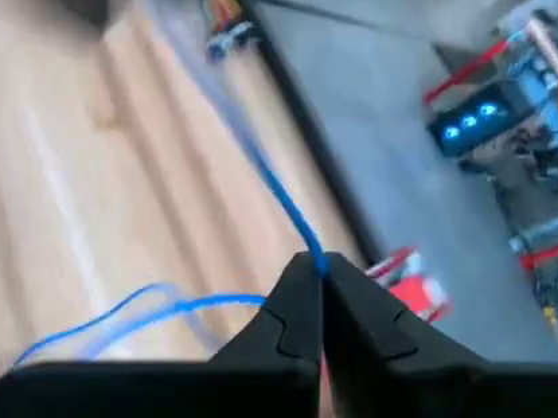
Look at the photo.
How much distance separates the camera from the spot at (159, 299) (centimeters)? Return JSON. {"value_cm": 31.4}
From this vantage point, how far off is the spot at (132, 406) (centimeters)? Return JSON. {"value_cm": 3.4}
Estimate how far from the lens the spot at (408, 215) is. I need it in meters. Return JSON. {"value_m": 2.177}
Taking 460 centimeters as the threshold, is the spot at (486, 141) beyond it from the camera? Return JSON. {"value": false}
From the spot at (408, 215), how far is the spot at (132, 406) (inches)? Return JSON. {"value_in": 88.3}
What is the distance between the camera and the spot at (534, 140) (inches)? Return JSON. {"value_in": 128.3}
